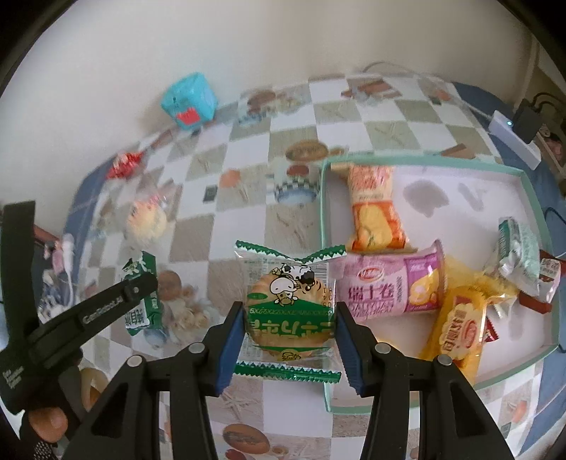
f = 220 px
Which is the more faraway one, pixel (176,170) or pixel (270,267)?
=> pixel (176,170)
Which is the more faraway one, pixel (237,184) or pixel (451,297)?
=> pixel (237,184)
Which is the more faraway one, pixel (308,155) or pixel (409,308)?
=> pixel (308,155)
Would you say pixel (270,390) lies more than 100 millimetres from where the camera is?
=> yes
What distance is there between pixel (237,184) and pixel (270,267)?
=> 181 millimetres
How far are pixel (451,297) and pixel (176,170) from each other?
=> 391 millimetres
